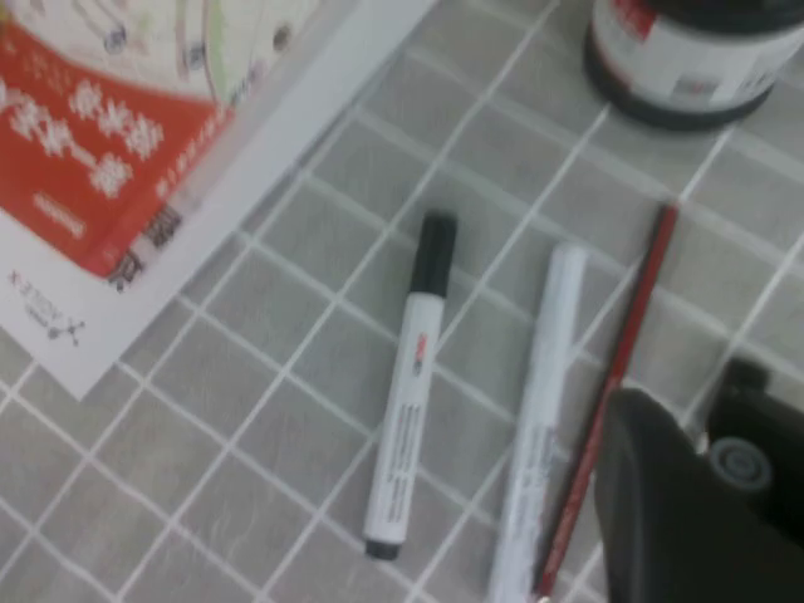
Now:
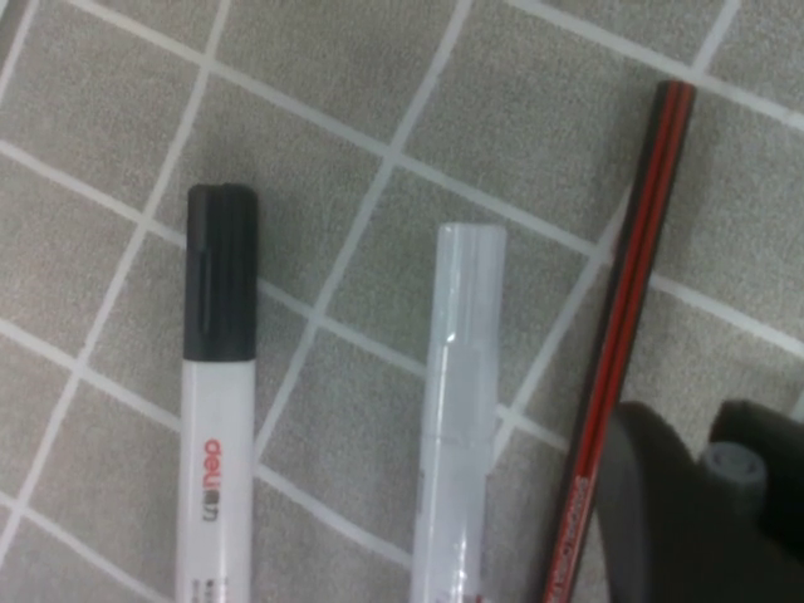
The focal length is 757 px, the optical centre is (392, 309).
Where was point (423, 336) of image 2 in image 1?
[536, 303]
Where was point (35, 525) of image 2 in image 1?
[292, 382]
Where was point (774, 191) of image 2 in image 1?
[715, 256]
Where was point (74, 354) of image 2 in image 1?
[336, 291]
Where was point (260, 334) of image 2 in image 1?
[446, 293]
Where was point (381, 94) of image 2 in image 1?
[528, 185]
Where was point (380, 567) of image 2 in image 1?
[495, 422]
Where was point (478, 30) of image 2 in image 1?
[580, 164]
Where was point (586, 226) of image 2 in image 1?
[624, 259]
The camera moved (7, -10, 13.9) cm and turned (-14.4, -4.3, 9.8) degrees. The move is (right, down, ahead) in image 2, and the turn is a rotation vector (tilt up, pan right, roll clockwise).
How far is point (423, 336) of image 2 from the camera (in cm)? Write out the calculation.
Same point in image 1: (536, 303)
Lens distortion: small
Corrected for the turn = (536, 303) rotated by (14.4, 4.3, -9.8) degrees = (583, 76)
Shift in y = 76 - 336 = -260 px
Pixels from centre = 76 - 309 = -233 px
Depth = (focal length * move down - pixels from centre * move ahead) / shift = (757 * (-10) - (-233) * 13.9) / (-260) = (-7570 - (-3238.7)) / (-260) = -4331.3 / (-260) = 16.7 cm
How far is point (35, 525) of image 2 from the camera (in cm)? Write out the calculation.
Same point in image 1: (292, 382)
Lens distortion: small
Corrected for the turn = (292, 382) rotated by (14.4, 4.3, -9.8) degrees = (347, 203)
Shift in y = 203 - 525 = -322 px
Pixels from centre = 203 - 309 = -106 px
Depth = (focal length * move down - pixels from centre * move ahead) / shift = (757 * (-10) - (-106) * 13.9) / (-322) = (-7570 - (-1473.4)) / (-322) = -6096.6 / (-322) = 18.9 cm
